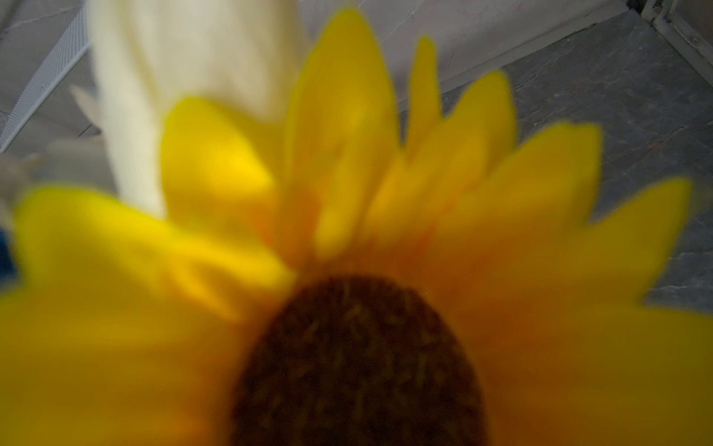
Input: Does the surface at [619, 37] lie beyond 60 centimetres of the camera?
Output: no
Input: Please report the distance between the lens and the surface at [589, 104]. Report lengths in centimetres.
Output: 27.8 centimetres
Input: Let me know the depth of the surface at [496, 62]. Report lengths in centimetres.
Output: 35.4 centimetres
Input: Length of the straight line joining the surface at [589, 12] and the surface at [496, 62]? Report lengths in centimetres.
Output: 11.0 centimetres
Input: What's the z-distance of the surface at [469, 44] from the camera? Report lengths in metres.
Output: 0.352 metres
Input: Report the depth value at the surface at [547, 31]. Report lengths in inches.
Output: 13.1 inches
